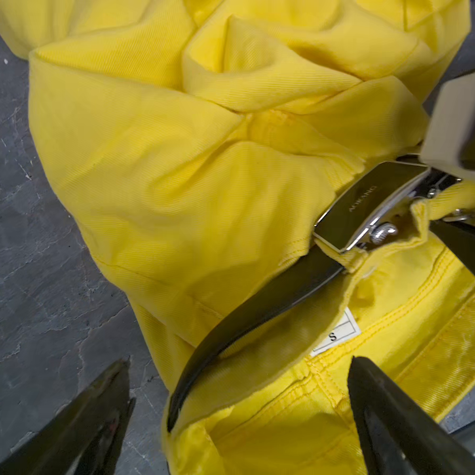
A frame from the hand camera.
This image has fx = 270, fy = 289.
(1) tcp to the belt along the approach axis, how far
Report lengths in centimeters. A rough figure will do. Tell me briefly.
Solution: I'd say 6 cm.
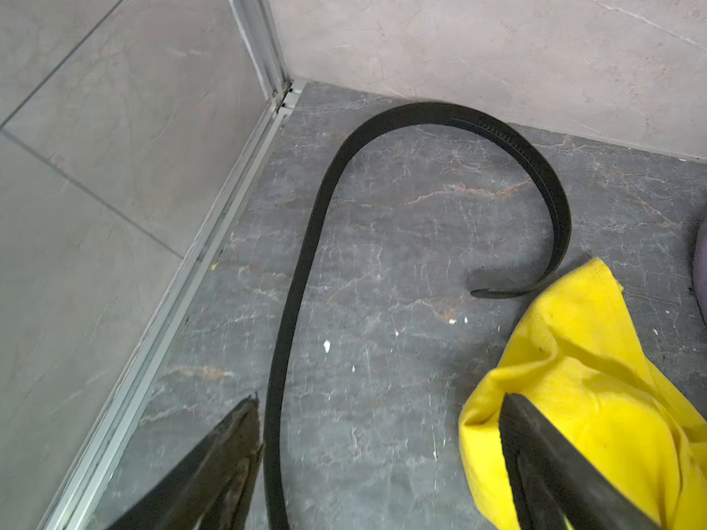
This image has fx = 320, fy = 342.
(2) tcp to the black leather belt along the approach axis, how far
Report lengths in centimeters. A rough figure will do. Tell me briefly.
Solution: I'd say 39 cm.
